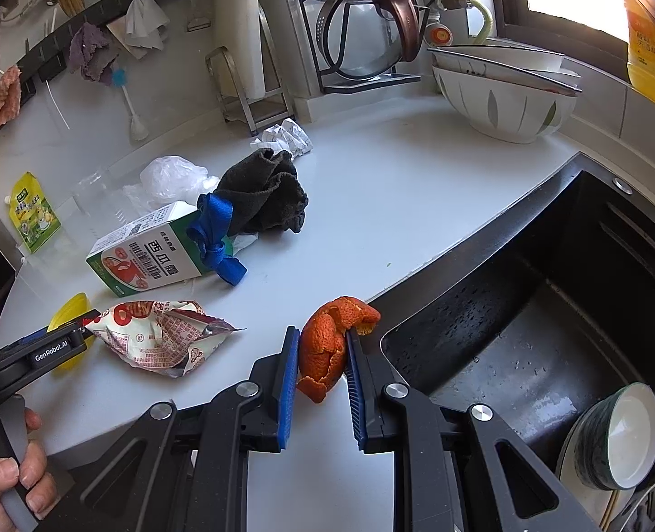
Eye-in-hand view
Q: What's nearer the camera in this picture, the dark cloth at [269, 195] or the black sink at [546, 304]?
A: the dark cloth
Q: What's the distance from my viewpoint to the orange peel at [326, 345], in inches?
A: 4.2 inches
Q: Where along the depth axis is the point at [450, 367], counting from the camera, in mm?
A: 275 millimetres
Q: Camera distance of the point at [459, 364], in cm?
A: 28.9 centimetres
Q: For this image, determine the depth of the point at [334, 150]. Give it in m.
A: 0.306 metres
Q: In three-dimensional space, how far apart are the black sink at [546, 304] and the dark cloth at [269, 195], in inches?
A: 16.1 inches
